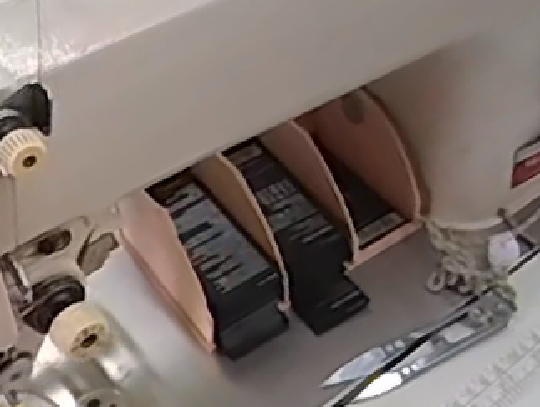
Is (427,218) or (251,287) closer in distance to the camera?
(251,287)

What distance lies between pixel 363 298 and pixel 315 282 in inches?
1.09

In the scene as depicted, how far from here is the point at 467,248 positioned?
0.524 m

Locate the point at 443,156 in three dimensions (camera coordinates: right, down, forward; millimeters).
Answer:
(96, -26, 525)

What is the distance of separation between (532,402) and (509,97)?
6.14 inches

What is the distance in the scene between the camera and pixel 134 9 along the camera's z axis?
35.1 centimetres

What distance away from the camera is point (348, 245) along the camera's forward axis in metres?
0.531

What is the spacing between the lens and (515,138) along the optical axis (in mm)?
523

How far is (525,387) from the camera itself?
490 mm

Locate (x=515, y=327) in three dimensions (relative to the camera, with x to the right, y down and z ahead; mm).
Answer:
(129, 65, 508)

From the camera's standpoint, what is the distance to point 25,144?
300 mm

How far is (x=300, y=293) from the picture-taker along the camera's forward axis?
51.1 centimetres

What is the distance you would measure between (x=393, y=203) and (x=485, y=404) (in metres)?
0.133

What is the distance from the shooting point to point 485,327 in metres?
0.507

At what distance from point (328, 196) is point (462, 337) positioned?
0.102 metres

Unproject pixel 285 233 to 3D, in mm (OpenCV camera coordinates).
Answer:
(8, 16, 514)

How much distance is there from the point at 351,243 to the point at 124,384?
14.2 centimetres

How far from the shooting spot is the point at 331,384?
1.589 ft

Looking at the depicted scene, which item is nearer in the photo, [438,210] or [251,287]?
[251,287]

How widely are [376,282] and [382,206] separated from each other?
68 millimetres
